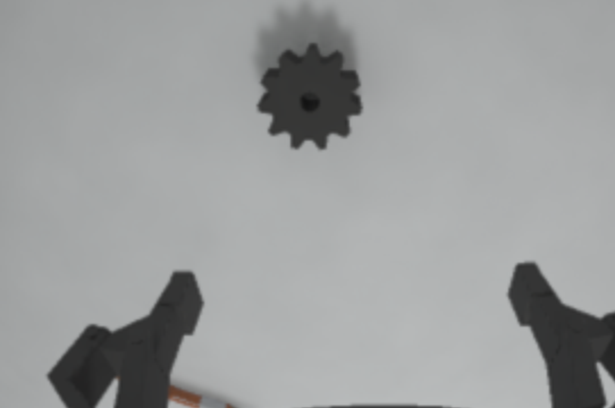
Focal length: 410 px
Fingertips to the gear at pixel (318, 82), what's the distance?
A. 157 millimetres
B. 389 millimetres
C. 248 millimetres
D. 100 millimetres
D
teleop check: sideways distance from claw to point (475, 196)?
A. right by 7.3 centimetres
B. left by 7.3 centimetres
A
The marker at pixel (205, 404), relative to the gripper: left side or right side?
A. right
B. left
B
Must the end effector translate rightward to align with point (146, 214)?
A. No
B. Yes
A
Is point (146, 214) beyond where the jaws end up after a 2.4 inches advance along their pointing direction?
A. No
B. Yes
B
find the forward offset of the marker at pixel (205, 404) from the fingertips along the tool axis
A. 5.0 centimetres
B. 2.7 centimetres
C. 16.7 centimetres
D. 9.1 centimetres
D
